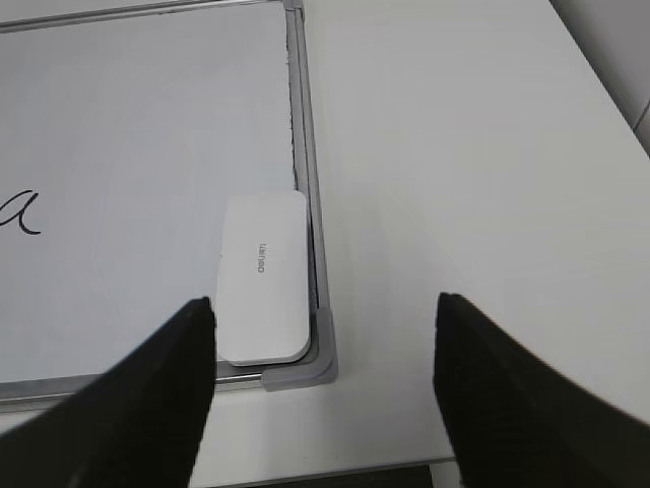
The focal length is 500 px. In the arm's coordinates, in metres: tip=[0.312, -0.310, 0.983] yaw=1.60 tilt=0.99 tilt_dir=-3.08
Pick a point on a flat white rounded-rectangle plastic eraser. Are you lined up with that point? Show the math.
Flat white rounded-rectangle plastic eraser: pixel (266, 277)
Where the gripper would land, going straight down: (338, 456)
Gap right in the image ~ -0.043 m
Gap up in the image ~ 0.102 m
Image right, in the arm's axes = (cos(yaw), sin(yaw)) = (cos(1.60), sin(1.60)) = (-0.029, 1.000)
Image up, in the arm's axes = (-sin(yaw), cos(yaw)) = (-1.000, -0.029)
Move = gap right * image right + gap up * image up = -0.043 * (-0.029, 1.000) + 0.102 * (-1.000, -0.029) = (-0.101, -0.046) m
Goal = tip + move = (0.312, -0.310) + (-0.101, -0.046) = (0.211, -0.356) m
Length of the move = sqrt((-0.101)**2 + (-0.046)**2) = 0.111 m
Lined up (within 0.02 m)? 0.111 >= 0.02, so no
